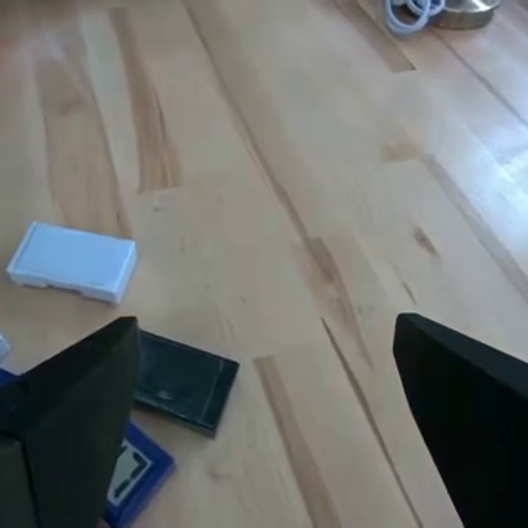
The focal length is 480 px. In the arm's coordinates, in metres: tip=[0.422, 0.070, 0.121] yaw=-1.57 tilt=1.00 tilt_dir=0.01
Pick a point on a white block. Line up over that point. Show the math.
White block: at (68, 258)
Where the gripper would land: (263, 476)
Offset right in the image ≈ -0.103 m
Offset up in the image ≈ 0.106 m
Image right, in the arm's axes = (cos(yaw), sin(yaw)) = (cos(-1.57), sin(-1.57)) = (0.001, -1.000)
Image up, in the arm's axes = (-sin(yaw), cos(yaw)) = (1.000, 0.001)
Move = offset right * image right + offset up * image up = -0.103 * (0.001, -1.000) + 0.106 * (1.000, 0.001) = (0.106, 0.103) m
Goal = tip + move = (0.422, 0.070) + (0.106, 0.103) = (0.528, 0.173) m
Length of the move = sqrt(0.106^2 + 0.103^2) = 0.148 m
Already lined up (within 0.02 m)? 0.148 >= 0.02, so no
